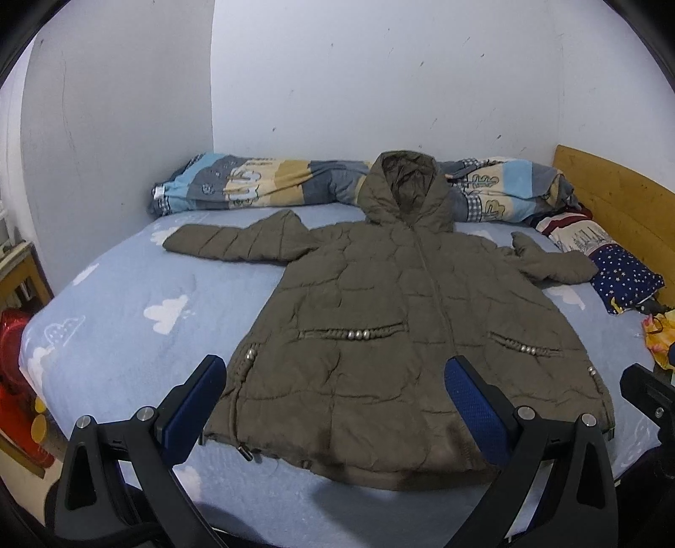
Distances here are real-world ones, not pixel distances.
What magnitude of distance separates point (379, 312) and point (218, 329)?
0.228m

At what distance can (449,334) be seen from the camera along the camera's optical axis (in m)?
0.305

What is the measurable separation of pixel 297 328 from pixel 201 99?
1.317 meters

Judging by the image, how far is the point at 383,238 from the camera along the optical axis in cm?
55.9

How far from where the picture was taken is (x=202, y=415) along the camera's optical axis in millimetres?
76

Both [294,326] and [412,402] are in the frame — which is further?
[294,326]

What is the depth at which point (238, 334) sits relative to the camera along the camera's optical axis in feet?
1.107

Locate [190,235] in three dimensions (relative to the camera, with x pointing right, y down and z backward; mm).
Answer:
(-373, -119, -584)

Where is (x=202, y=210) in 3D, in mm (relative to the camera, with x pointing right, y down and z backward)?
(-482, -257, -822)

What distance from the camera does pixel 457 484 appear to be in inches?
6.93

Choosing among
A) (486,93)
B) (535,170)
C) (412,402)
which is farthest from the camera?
(486,93)

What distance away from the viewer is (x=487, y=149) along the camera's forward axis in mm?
1031

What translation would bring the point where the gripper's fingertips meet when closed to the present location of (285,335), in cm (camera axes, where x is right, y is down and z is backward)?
(-5.9, 2.9, -16.5)

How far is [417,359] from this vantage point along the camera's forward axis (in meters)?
0.276

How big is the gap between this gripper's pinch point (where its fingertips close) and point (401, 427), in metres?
0.140

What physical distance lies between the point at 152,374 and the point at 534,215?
118.7 cm

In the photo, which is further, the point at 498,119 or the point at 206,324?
the point at 498,119

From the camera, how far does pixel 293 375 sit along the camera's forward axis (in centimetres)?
24.8

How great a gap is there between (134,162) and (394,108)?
1.124m

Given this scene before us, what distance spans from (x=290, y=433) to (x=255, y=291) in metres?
0.273

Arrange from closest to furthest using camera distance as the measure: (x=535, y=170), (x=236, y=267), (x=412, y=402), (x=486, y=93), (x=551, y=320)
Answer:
1. (x=412, y=402)
2. (x=551, y=320)
3. (x=236, y=267)
4. (x=535, y=170)
5. (x=486, y=93)

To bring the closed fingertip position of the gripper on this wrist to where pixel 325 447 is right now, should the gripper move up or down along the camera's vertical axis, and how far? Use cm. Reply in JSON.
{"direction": "down", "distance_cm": 10.5}

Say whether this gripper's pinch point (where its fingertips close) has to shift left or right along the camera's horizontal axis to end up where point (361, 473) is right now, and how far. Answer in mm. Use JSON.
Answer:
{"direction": "right", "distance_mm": 22}

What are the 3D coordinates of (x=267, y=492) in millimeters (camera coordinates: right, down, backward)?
(-63, 193, -173)

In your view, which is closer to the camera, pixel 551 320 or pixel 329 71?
pixel 551 320

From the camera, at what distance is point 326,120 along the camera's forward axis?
1.070 m

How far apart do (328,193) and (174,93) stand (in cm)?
85.5
